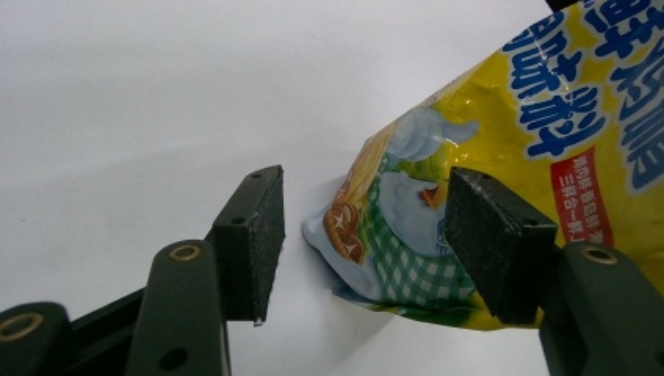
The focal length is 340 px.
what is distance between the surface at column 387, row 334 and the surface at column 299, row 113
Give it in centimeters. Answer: I'd say 13.6 cm.
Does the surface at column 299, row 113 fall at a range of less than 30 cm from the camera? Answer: yes
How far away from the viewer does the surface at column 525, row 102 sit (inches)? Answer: Its depth is about 4.4 in.
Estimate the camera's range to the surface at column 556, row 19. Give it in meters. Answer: The camera is 0.118 m from the surface at column 556, row 19.
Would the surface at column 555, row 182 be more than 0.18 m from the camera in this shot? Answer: no
